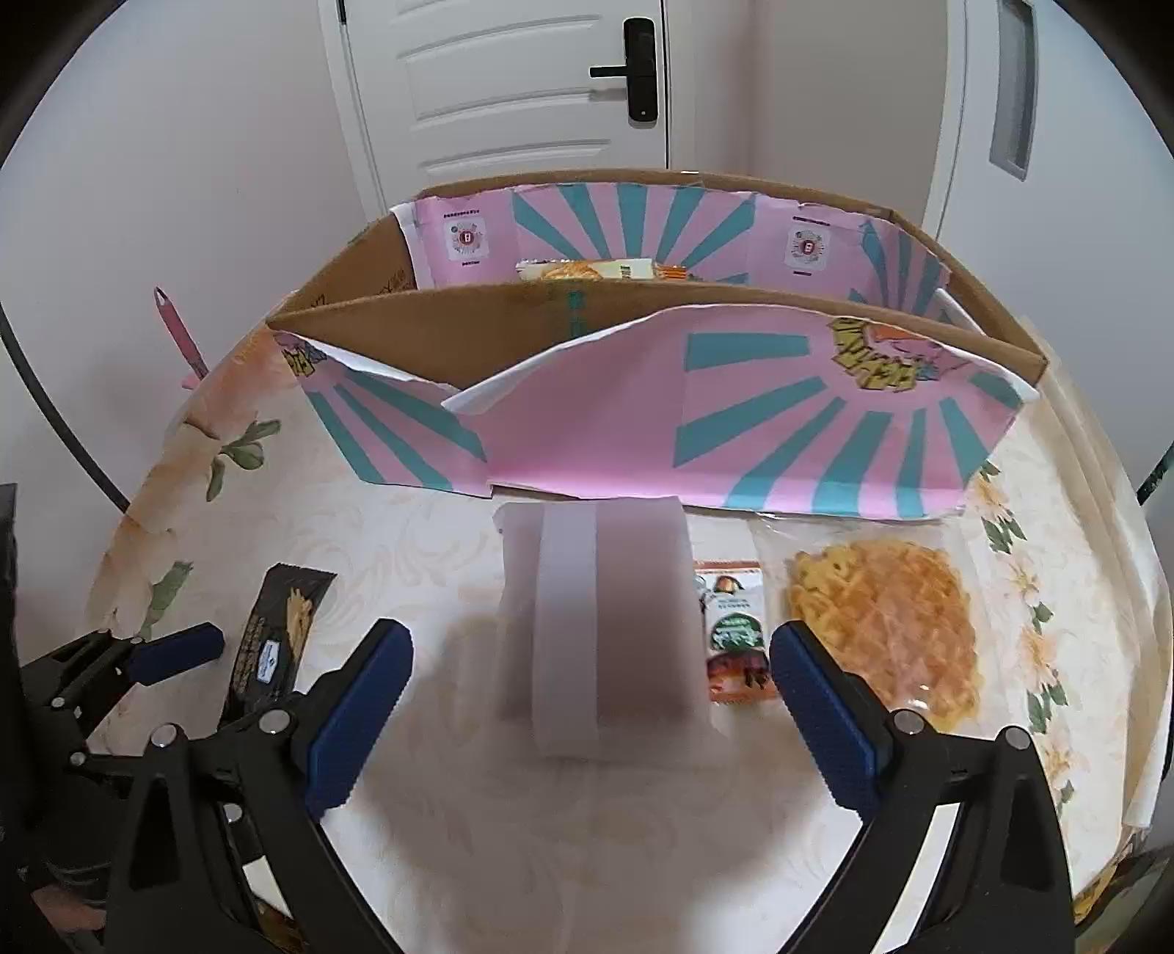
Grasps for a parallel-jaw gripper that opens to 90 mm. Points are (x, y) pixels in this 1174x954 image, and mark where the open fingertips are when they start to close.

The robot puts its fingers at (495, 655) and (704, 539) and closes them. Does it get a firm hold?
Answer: No

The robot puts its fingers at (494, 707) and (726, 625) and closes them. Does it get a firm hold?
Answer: No

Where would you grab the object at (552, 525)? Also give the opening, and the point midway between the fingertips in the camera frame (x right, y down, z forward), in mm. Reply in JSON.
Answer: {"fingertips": [[486, 622], [723, 629]], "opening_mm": 85, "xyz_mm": [6, 44, 153]}

